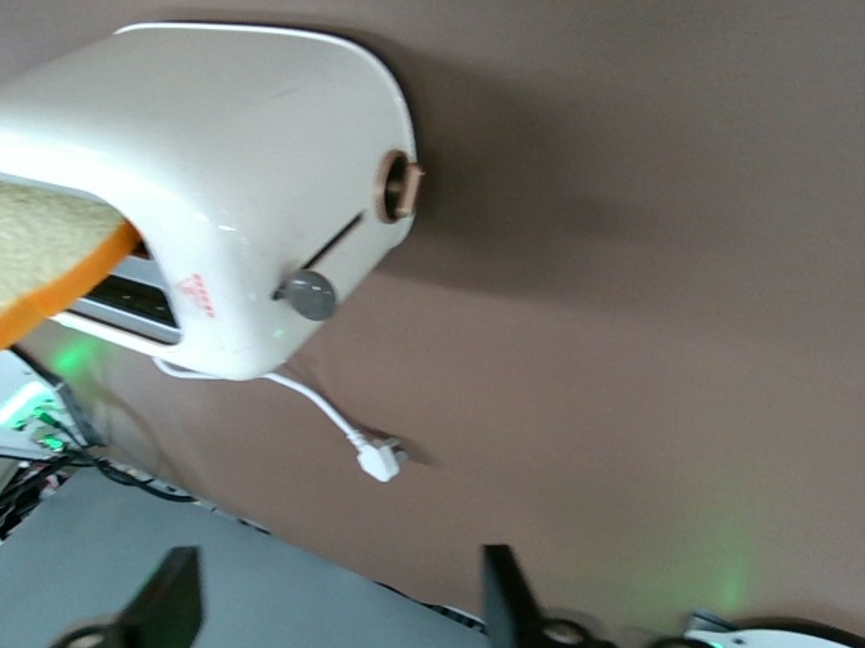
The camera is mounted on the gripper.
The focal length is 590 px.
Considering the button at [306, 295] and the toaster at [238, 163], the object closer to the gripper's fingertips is the button.
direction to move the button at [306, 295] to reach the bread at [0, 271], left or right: left
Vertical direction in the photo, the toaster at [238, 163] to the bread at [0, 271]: down.
